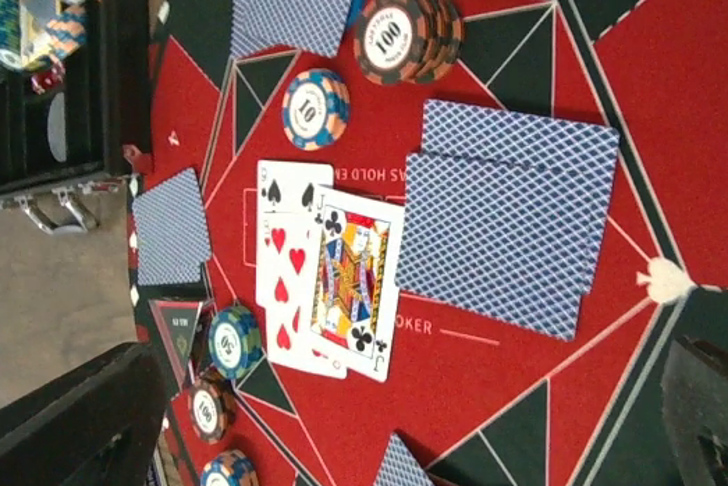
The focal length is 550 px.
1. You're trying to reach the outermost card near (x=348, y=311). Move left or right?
left
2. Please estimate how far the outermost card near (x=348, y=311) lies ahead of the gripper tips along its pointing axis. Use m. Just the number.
0.145
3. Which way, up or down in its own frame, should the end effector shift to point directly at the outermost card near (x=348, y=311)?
down
